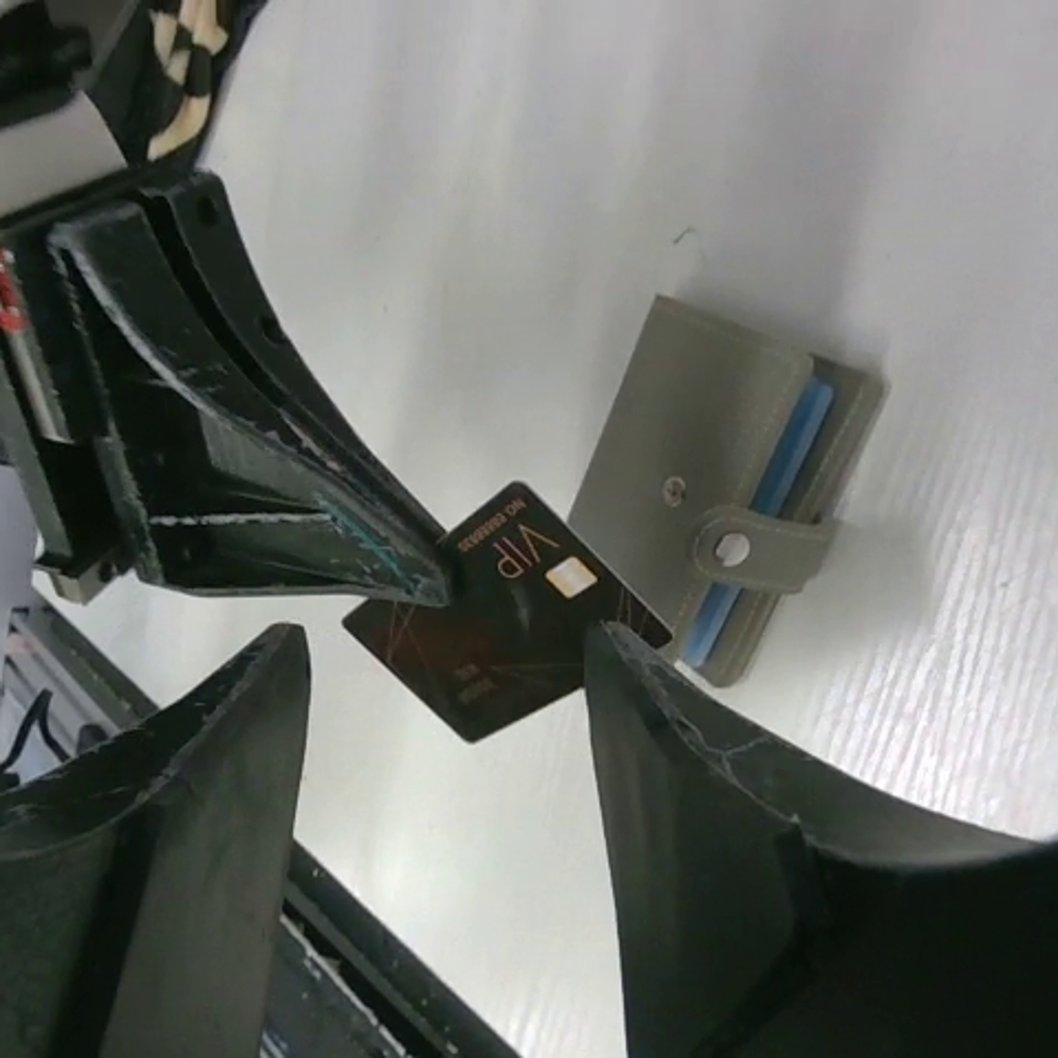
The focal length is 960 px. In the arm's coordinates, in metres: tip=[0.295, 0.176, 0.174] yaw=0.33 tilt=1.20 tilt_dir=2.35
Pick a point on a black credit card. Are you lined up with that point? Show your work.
Black credit card: at (481, 655)
Where the gripper would land if lowered vertically: (906, 638)
Offset right in the picture: about -0.071 m
Offset up in the picture: about -0.004 m
Picture right, in the arm's axes = (cos(yaw), sin(yaw)) = (cos(0.33), sin(0.33)) = (0.946, 0.324)
Picture up, in the arm's axes = (-sin(yaw), cos(yaw)) = (-0.324, 0.946)
Move = offset right * picture right + offset up * picture up = -0.071 * (0.946, 0.324) + (-0.004) * (-0.324, 0.946) = (-0.066, -0.027) m
Target = tip + move = (0.295, 0.176) + (-0.066, -0.027) = (0.229, 0.149) m
Distance to move = sqrt((-0.066)^2 + (-0.027)^2) = 0.071 m
Lined up (within 0.02 m)? 0.071 >= 0.02, so no
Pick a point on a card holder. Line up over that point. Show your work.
Card holder: at (715, 384)
Where the gripper would land if lowered vertically: (906, 638)
Offset right in the picture: about -0.042 m
Offset up in the picture: about 0.076 m
Picture right, in the arm's axes = (cos(yaw), sin(yaw)) = (cos(0.33), sin(0.33)) = (0.946, 0.324)
Picture up, in the arm's axes = (-sin(yaw), cos(yaw)) = (-0.324, 0.946)
Move = offset right * picture right + offset up * picture up = -0.042 * (0.946, 0.324) + 0.076 * (-0.324, 0.946) = (-0.064, 0.058) m
Target = tip + move = (0.295, 0.176) + (-0.064, 0.058) = (0.231, 0.234) m
Distance to move = sqrt((-0.064)^2 + 0.058^2) = 0.086 m
Lined up already (within 0.02 m)? 0.086 >= 0.02, so no
